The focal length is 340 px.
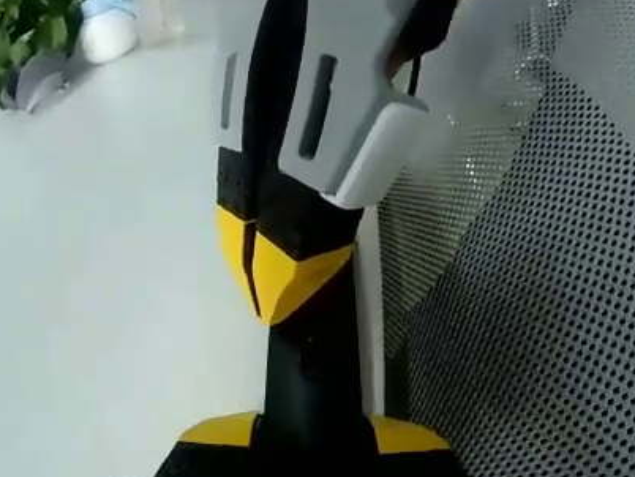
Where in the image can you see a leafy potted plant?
[22,18]

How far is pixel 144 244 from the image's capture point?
18.8 centimetres

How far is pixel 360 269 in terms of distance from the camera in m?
0.17

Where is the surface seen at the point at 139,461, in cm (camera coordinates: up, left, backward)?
(-10.0, 8.0, -10.9)

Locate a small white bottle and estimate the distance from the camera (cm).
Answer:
[109,30], 40.7 cm

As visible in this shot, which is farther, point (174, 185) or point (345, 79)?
point (174, 185)

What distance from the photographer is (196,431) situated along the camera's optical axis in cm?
8.4

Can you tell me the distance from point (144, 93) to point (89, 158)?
4.96 inches

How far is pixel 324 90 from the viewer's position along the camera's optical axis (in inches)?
2.70

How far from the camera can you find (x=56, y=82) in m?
0.37

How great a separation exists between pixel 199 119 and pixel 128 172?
8.6 cm

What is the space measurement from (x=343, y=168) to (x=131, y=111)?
13.27 inches

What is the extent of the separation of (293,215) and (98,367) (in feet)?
0.45

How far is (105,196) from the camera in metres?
0.22

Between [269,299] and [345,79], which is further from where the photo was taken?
[269,299]

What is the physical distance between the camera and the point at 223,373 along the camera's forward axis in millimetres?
140

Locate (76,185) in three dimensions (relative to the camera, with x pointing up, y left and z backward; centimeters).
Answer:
(4.6, 20.5, -22.8)

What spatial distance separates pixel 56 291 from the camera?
6.43 inches

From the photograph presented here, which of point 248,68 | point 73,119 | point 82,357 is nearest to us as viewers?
point 248,68
